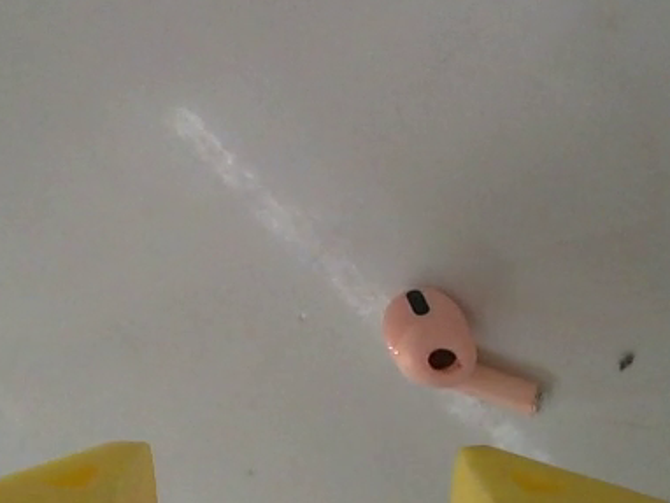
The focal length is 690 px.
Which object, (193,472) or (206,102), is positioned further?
(193,472)

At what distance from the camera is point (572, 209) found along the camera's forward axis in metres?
0.120

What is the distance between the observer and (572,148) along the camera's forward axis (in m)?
0.117

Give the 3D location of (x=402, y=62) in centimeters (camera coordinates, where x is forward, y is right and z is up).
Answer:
(12.3, 1.2, 3.4)

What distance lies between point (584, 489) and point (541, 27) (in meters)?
0.072

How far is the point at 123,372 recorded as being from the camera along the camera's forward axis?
0.172 m

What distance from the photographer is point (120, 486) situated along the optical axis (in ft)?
0.253

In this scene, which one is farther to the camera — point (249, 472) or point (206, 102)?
point (249, 472)

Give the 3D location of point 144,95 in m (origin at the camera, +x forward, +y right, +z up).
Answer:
(0.146, -0.041, 0.034)

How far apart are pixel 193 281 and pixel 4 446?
0.094 m

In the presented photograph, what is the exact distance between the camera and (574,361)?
12.7 cm

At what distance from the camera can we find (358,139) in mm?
130

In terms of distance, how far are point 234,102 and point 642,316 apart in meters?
0.085

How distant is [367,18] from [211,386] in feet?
0.296

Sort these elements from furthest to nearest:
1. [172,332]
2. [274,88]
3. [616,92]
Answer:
[172,332] → [274,88] → [616,92]

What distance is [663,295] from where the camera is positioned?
0.118m

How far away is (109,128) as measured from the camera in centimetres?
15.2

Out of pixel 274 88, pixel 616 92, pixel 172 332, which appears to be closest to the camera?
pixel 616 92

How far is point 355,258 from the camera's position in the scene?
13.8cm

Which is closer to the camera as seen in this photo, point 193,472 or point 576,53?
point 576,53

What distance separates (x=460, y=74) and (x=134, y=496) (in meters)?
0.085

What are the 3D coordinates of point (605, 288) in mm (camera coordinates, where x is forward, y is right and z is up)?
(121, 46, -6)

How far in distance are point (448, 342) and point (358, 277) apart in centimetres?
2.5
